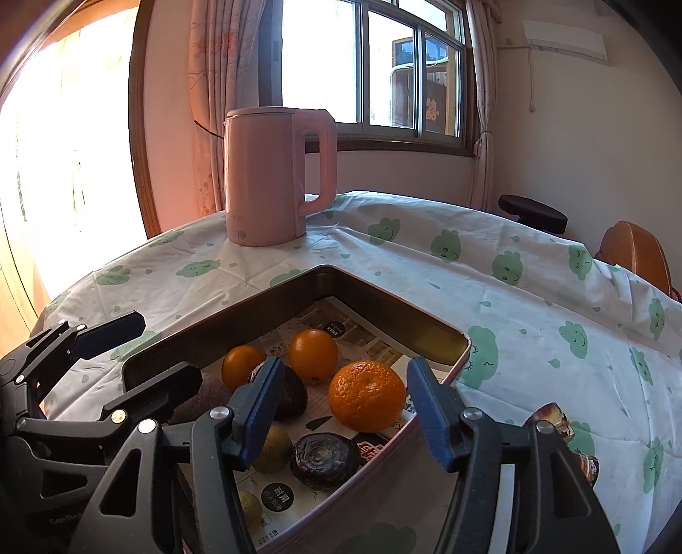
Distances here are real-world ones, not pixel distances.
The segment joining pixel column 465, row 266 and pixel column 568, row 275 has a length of 157 mm.
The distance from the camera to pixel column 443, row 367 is 182 mm.
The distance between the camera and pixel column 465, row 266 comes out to 321 mm.
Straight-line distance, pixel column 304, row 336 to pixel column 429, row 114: 2018 mm.
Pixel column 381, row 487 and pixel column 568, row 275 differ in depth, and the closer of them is pixel column 381, row 487.
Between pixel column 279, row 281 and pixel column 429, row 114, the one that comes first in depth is pixel column 279, row 281.
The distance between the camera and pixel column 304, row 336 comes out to 181 mm.
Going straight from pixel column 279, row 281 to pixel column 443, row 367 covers 202 mm.
